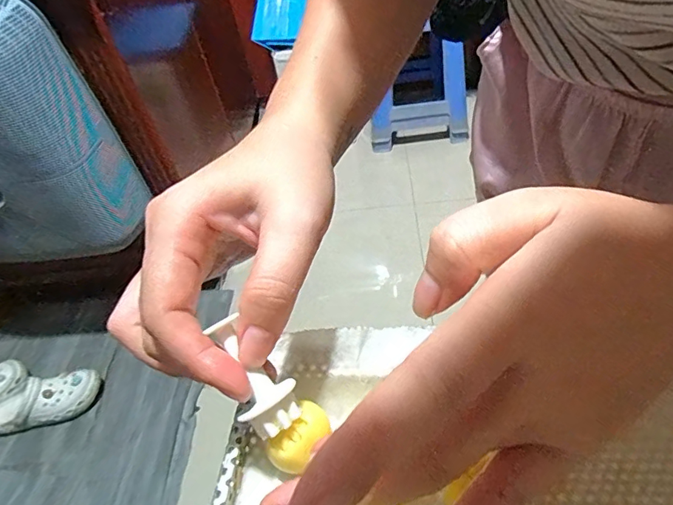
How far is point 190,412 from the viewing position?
3.704ft

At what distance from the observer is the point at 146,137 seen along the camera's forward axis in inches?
43.59

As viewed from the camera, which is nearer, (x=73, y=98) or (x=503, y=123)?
(x=503, y=123)

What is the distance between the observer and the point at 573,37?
0.34 m

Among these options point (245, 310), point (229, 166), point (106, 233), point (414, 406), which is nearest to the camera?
point (414, 406)

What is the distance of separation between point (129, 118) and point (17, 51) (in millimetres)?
228

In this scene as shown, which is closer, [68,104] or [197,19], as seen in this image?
[68,104]

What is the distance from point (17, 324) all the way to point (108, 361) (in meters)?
0.34

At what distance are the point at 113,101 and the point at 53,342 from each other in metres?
0.77

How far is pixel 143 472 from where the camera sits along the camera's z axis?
1.05 metres

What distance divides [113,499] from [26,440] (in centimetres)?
28.8

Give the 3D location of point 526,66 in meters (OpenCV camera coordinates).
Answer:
(0.172, -0.166, 0.412)

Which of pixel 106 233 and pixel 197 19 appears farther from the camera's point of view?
pixel 197 19

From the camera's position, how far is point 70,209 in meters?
1.02

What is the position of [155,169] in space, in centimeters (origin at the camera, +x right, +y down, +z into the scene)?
(-41.1, -19.0, 115.2)

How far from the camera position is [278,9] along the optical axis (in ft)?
5.29

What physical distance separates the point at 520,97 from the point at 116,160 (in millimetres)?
887

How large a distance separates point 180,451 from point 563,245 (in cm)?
111.5

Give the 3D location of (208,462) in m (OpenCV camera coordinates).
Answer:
(-0.276, 0.465, 1.045)

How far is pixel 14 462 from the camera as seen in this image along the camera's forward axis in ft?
3.67

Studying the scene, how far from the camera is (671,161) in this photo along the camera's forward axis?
14.67 inches

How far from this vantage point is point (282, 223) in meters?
0.19

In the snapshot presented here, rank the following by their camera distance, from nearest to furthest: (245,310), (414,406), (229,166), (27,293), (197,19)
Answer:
(414,406) < (245,310) < (229,166) < (27,293) < (197,19)
